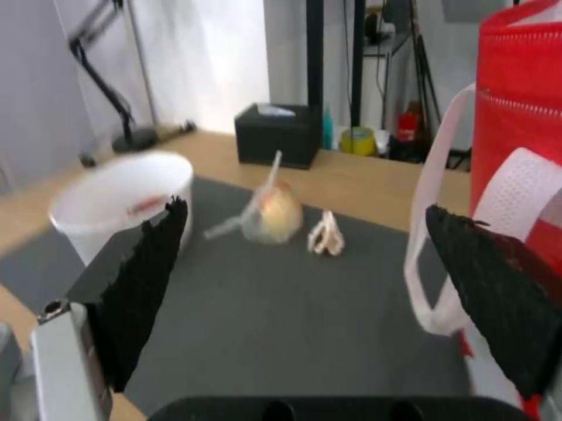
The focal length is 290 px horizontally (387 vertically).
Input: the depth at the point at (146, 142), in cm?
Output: It's 91.4 cm away.
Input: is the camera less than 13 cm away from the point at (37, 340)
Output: Yes.
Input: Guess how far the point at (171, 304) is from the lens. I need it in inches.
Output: The camera is 16.9 in from the point at (171, 304).
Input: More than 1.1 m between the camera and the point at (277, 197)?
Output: No.
